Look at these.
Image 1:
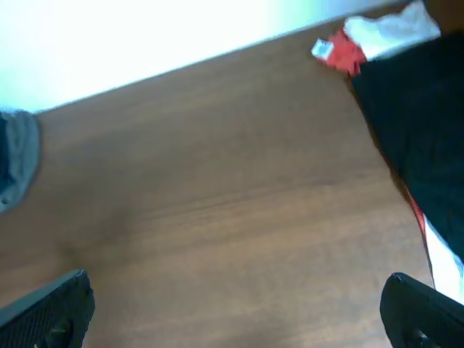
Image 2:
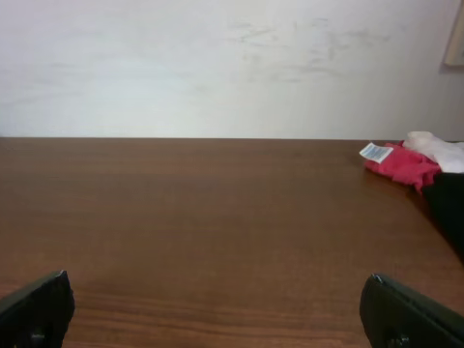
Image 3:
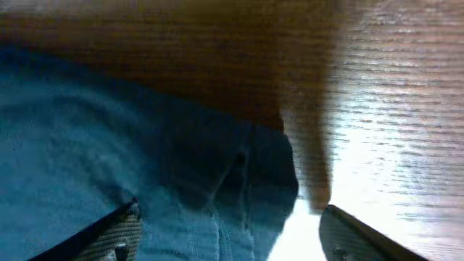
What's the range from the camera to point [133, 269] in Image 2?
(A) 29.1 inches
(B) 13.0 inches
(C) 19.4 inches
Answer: B
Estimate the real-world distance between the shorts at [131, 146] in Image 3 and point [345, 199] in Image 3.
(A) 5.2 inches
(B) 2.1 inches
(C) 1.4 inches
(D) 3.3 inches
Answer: D
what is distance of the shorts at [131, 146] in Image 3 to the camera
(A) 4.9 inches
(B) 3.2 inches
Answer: B
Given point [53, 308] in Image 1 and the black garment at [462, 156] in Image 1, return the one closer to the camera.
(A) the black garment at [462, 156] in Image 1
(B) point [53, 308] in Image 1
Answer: B
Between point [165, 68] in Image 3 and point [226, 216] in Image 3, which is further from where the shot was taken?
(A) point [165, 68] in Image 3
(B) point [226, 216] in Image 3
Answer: B
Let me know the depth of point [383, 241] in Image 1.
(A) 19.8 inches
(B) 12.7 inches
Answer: A
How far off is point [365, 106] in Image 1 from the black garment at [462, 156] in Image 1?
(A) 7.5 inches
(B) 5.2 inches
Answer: A
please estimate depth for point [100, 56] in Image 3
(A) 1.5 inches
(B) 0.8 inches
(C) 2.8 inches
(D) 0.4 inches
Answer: C
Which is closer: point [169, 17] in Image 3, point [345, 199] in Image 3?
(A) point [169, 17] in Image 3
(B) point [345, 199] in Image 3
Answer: A
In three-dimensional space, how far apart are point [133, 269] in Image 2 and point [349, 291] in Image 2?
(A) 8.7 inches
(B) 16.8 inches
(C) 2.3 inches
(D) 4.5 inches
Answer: A
